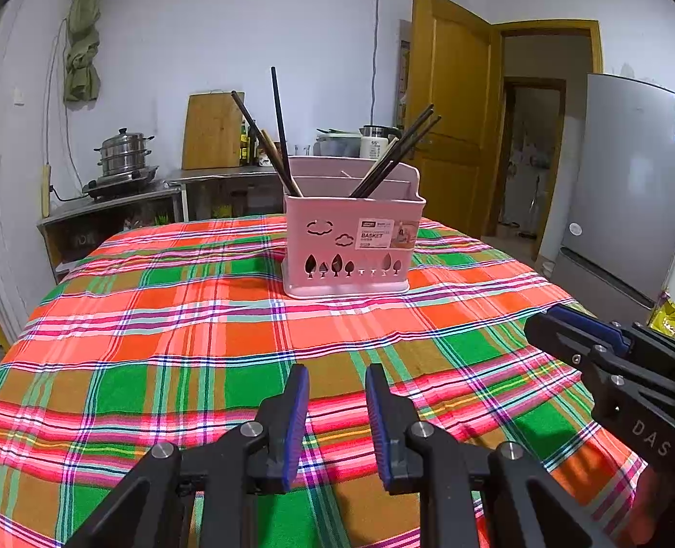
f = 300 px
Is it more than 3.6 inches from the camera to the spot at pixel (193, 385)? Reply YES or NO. YES
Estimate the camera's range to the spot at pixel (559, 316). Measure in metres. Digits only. 0.143
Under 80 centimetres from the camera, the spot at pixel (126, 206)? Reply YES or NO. NO
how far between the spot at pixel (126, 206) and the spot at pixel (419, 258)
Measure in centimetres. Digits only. 130.9
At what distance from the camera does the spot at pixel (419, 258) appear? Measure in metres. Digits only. 0.424
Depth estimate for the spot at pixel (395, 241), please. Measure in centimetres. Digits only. 31.5
